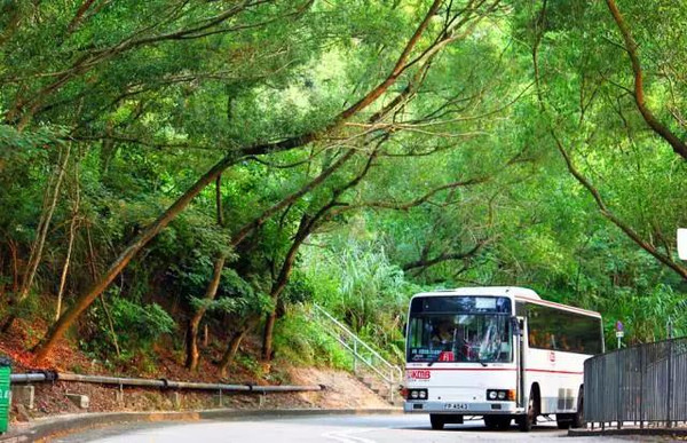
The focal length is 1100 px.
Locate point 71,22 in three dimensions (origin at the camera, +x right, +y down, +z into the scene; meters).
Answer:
(-4.02, -2.94, 16.20)

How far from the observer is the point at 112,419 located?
840 inches

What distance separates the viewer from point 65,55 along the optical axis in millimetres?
16156

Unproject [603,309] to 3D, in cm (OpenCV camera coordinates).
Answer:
(1071, 363, 4509)

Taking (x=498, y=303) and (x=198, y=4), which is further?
(x=498, y=303)

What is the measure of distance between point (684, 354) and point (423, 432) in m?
6.64

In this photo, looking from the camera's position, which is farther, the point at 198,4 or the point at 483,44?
the point at 483,44

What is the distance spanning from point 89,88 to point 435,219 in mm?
23403

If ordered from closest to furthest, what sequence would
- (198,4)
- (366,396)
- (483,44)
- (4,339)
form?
(198,4) < (4,339) < (483,44) < (366,396)

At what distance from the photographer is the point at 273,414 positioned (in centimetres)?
2909

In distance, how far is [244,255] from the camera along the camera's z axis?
30656 mm

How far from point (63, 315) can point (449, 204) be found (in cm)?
1400

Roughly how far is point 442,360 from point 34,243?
9.10 meters

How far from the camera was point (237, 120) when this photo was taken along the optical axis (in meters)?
21.7

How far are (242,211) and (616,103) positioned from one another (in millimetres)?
9968

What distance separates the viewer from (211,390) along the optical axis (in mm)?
28172

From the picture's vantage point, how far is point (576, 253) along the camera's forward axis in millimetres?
41312

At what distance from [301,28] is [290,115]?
83.2 inches

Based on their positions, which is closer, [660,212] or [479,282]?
[660,212]

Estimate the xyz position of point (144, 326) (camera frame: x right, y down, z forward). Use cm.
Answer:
(-462, 245, 2550)

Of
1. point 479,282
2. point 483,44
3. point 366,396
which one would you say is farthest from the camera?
point 479,282

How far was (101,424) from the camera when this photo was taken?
67.8 feet

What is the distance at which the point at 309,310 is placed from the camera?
3912 cm
